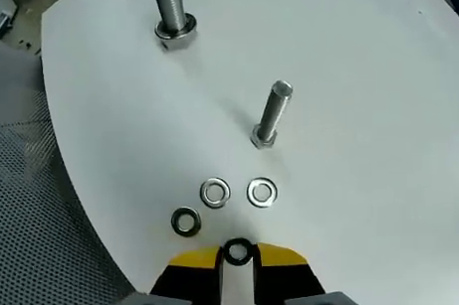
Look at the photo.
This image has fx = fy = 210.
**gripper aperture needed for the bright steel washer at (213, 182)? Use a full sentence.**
The true width of the bright steel washer at (213, 182) is 0.02 m.

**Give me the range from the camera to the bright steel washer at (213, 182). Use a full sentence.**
The bright steel washer at (213, 182) lies at roughly 0.13 m from the camera.

